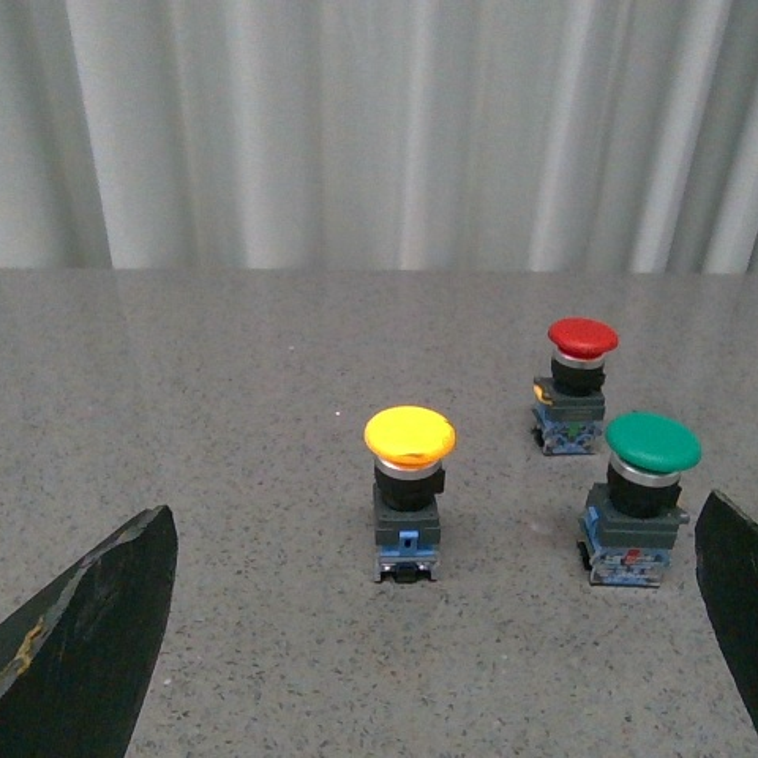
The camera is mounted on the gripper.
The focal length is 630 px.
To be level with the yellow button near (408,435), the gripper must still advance 14.0 centimetres.
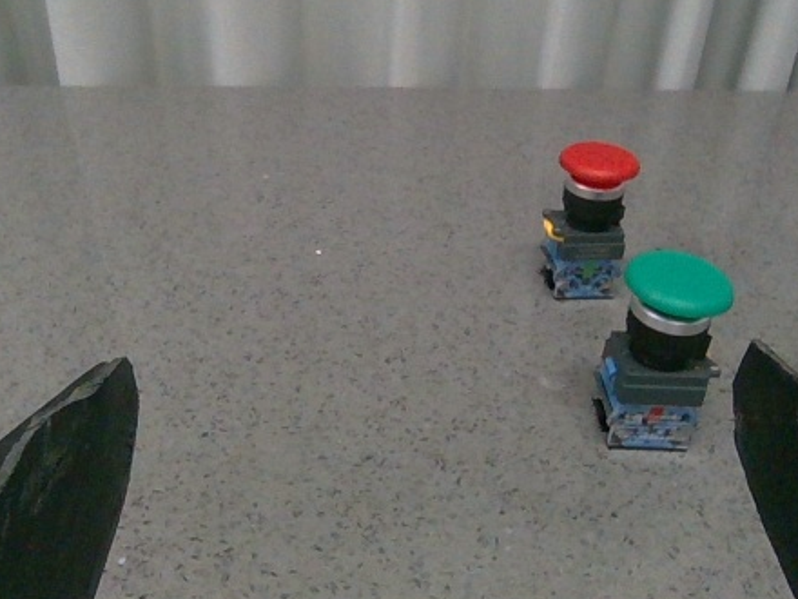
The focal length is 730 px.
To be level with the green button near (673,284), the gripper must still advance 12.9 centimetres.
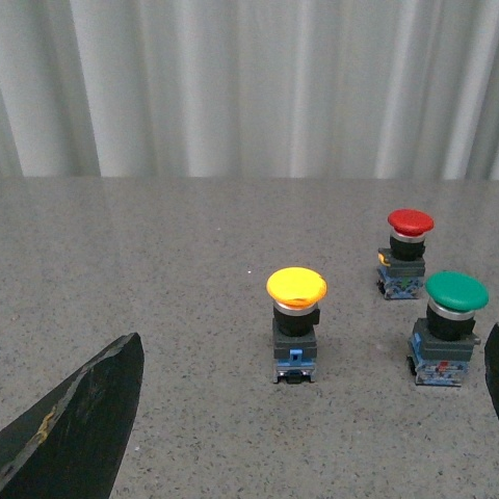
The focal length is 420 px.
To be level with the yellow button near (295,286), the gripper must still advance 14.0 centimetres.
